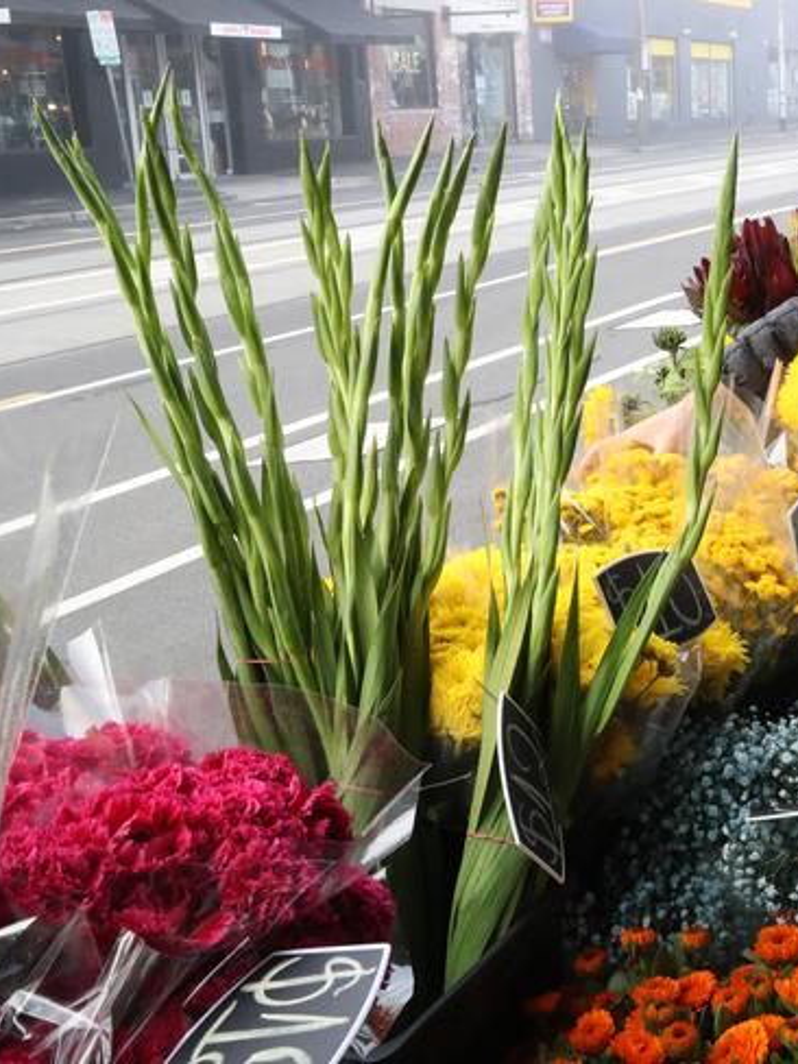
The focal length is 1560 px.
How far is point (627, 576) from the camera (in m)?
1.681
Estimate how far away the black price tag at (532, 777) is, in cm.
139.6
